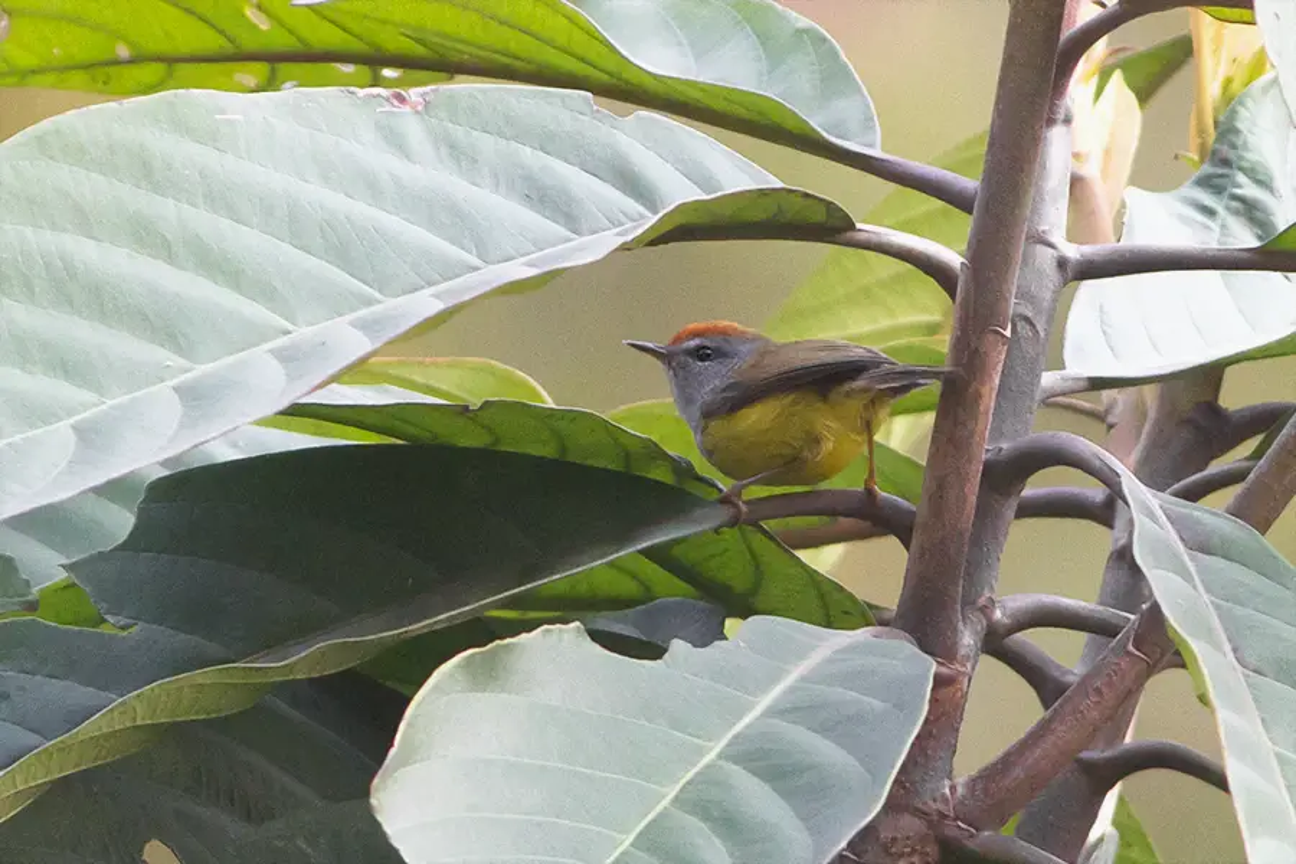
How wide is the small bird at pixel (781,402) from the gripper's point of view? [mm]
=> 53 mm.
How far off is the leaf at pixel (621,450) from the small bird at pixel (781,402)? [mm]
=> 156 mm.
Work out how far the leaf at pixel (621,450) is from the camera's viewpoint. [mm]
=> 431 mm.
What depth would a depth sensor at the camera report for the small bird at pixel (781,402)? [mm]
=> 580 mm.
